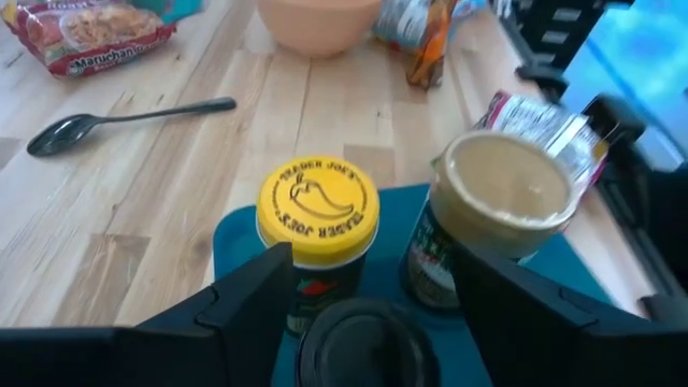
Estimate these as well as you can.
[request] Suppose the tan-lidded jar at <505, 194> and the yellow-lidded jar at <317, 215> swapped positions. From the camera's view, which side of the yellow-lidded jar at <317, 215> would the tan-lidded jar at <505, 194> sit on, left or right?
[reply] left
[request] In photo terms, if a rope tied to the tan-lidded jar at <505, 194> is pulled leftwards, does the tan-lidded jar at <505, 194> move away from the centre or toward the centre?
[reply] toward the centre
